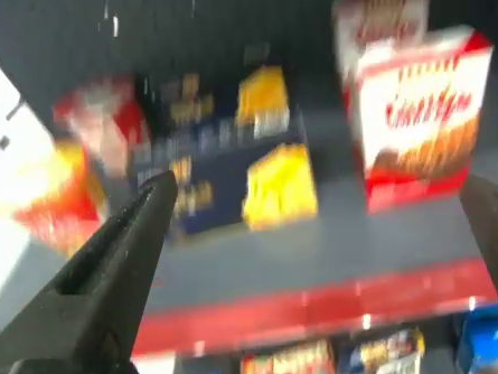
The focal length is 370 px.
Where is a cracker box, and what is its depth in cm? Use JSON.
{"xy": [422, 80], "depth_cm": 27.5}
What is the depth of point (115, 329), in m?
0.08
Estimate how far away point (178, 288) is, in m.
0.35
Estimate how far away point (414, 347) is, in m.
0.52
